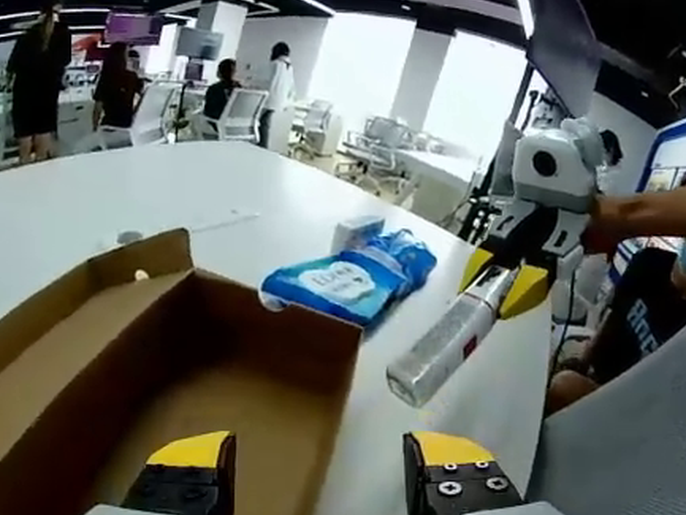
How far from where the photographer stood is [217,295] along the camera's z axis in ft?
0.870

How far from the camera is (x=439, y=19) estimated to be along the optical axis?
406.5 cm

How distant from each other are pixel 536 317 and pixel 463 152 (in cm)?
453.1

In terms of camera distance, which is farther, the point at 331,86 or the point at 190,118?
the point at 331,86

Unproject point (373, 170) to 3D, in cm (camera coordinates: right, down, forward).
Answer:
(39.3, -112.5, 421.3)

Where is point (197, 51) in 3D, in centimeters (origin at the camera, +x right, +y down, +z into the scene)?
(-163.5, -246.1, 310.6)

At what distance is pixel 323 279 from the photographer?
1.342 feet

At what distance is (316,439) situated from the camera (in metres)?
0.248

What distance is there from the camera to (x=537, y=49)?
59.0 centimetres

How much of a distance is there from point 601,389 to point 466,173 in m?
2.395

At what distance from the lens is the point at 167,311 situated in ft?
0.766

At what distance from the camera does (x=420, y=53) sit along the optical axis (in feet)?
14.508

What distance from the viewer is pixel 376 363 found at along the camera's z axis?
35.8 cm

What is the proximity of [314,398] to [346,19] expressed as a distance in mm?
6198

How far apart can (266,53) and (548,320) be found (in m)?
6.694

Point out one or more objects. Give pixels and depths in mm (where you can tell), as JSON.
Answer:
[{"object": "shoe box", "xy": [106, 404], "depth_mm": 170}, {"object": "white table", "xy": [10, 228]}, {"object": "clear tube", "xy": [445, 354]}, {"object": "grey mesh chair", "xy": [666, 482]}]

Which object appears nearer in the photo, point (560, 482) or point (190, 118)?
point (560, 482)

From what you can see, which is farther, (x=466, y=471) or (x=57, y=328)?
(x=57, y=328)
